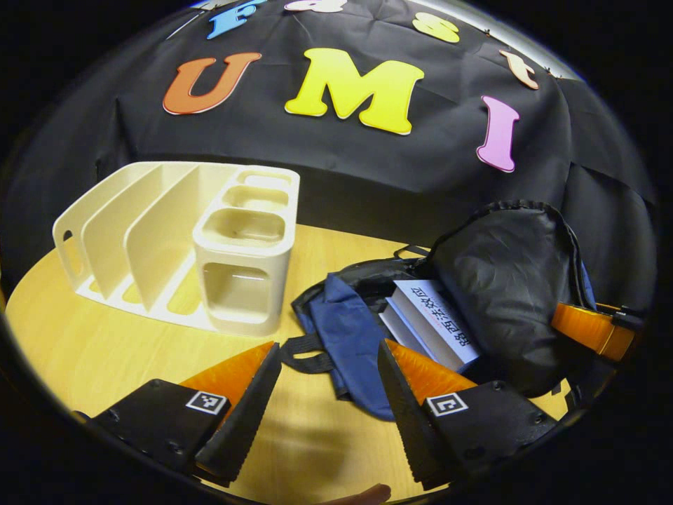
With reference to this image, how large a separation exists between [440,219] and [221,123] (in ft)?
2.213

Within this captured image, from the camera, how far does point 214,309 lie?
22.2cm

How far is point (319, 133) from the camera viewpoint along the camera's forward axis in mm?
472

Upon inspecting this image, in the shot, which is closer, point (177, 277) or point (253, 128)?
point (177, 277)

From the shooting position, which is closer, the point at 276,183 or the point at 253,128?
the point at 276,183

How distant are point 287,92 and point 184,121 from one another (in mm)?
306

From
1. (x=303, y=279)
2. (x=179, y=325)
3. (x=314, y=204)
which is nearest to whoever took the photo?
(x=179, y=325)

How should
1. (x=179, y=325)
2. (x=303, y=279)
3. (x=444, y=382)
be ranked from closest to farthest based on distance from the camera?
(x=444, y=382)
(x=179, y=325)
(x=303, y=279)

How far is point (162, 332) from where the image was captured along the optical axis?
196 mm

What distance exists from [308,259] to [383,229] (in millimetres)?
259

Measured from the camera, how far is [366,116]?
451 mm

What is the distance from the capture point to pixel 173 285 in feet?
0.909

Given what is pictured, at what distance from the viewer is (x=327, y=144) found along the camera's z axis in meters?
0.486

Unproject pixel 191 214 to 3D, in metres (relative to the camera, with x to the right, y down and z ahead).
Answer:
(-0.246, -0.075, 0.315)

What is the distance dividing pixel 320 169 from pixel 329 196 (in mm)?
83

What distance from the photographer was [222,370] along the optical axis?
9.2cm

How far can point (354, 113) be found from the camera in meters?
0.448

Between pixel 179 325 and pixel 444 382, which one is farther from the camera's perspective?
pixel 179 325

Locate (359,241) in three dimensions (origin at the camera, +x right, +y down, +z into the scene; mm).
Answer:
(61, -33, 585)

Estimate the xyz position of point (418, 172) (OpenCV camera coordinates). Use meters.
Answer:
(0.221, -0.242, 0.530)

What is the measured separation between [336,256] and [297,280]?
13.9 centimetres

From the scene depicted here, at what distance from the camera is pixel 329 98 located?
0.424 metres

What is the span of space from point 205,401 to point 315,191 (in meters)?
0.544
